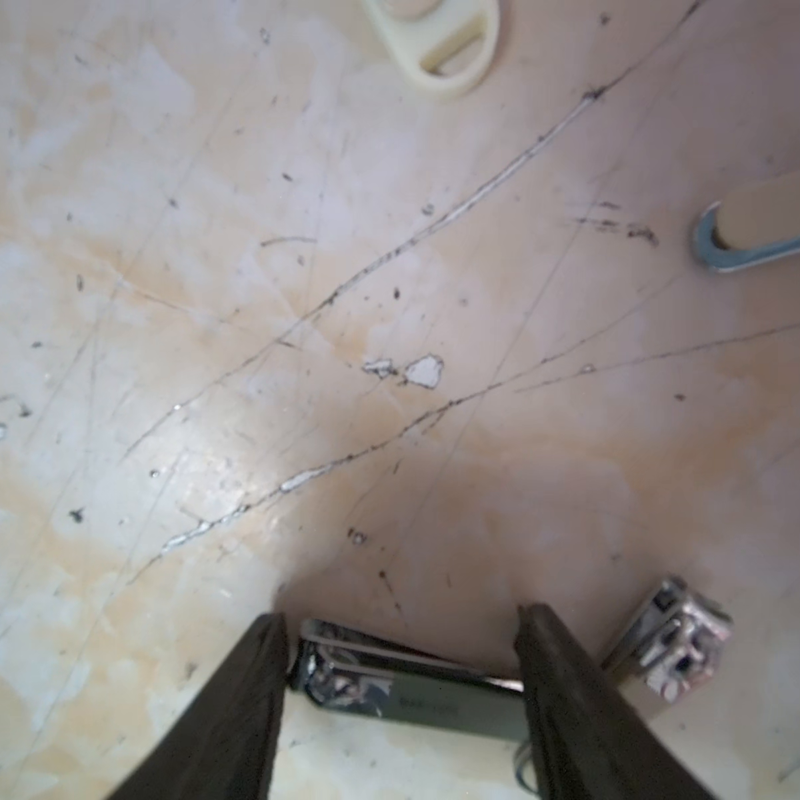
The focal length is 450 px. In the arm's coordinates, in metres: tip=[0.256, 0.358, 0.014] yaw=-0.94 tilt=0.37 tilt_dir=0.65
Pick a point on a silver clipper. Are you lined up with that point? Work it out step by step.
Silver clipper: pixel (405, 682)
Spot straight below the gripper: (397, 651)
Gap right in the picture ≈ 0.001 m
Gap up in the picture ≈ -0.005 m
Picture right, in the arm's axes = (cos(yaw), sin(yaw)) = (cos(-0.94), sin(-0.94)) = (0.590, -0.808)
Picture up, in the arm's axes = (-sin(yaw), cos(yaw)) = (0.808, 0.590)
Move = gap right · picture right + gap up · picture up = 0.001 · (0.590, -0.808) + (-0.005) · (0.808, 0.590) = (-0.003, -0.004) m
Goal = tip + move = (0.256, 0.358) + (-0.003, -0.004) = (0.253, 0.354) m
Distance to move = √((-0.003)² + (-0.004)²) = 0.005 m
Lined up (within 0.02 m)? 0.005 < 0.02, so yes
